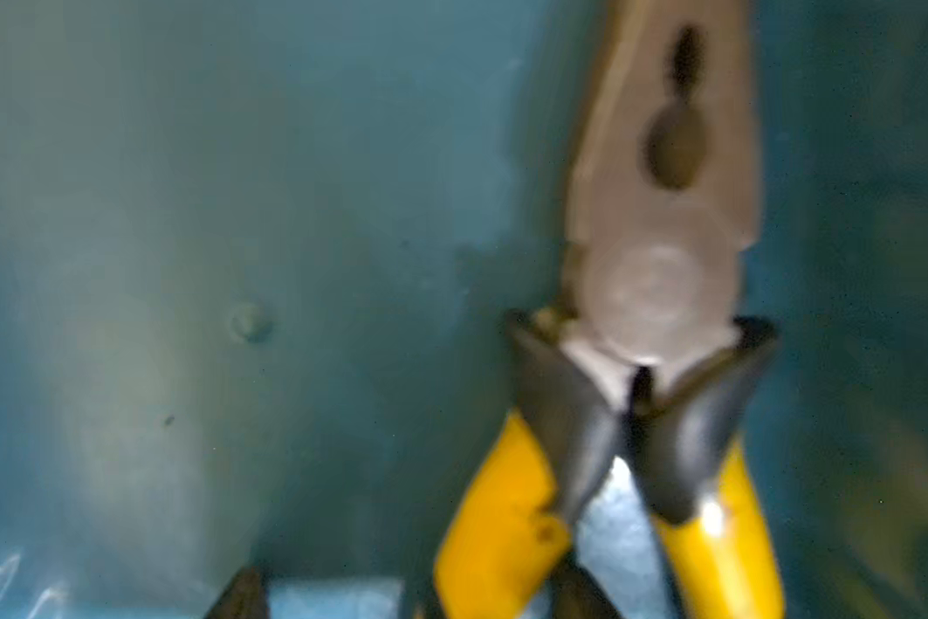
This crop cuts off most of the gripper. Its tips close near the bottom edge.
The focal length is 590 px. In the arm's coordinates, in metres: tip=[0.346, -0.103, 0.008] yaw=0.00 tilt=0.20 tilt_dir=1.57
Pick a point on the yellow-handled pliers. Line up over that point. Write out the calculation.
Yellow-handled pliers: pixel (639, 361)
Going straight down, the gripper lands at: (404, 599)
Error right in the image ≈ 0.031 m
Error up in the image ≈ 0.043 m
Image right, in the arm's axes = (cos(yaw), sin(yaw)) = (cos(0.00), sin(0.00)) = (1.000, 0.000)
Image up, in the arm's axes = (-sin(yaw), cos(yaw)) = (0.000, 1.000)
Move = error right · image right + error up · image up = 0.031 · (1.000, 0.000) + 0.043 · (0.000, 1.000) = (0.031, 0.043) m
New position = tip + move = (0.346, -0.103) + (0.031, 0.043) = (0.377, -0.060) m
Distance to move = √(0.031² + 0.043²) = 0.053 m
Lined up already (within 0.02 m)? 0.053 ≥ 0.02, so no
